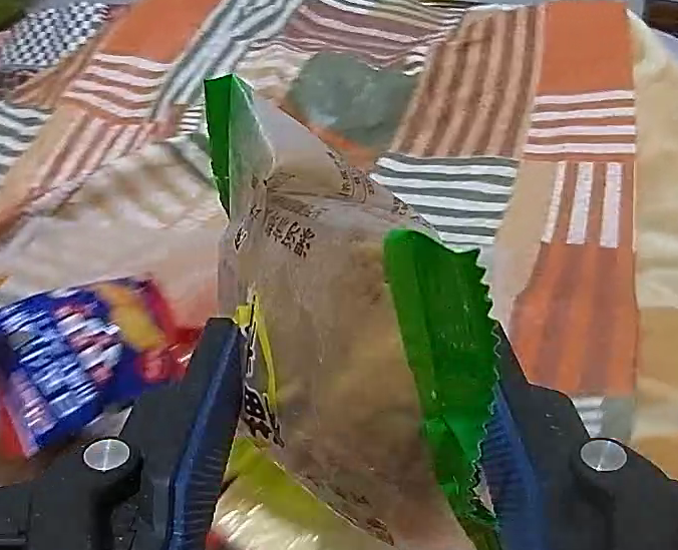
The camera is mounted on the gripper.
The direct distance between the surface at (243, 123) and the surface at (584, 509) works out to 95mm.
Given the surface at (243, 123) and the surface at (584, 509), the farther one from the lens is the surface at (243, 123).
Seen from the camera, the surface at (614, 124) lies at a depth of 500mm.
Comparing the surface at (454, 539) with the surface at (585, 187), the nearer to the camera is the surface at (454, 539).
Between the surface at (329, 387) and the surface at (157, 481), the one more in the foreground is the surface at (157, 481).
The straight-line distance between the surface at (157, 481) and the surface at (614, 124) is 523mm.
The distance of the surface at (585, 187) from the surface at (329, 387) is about 421mm.
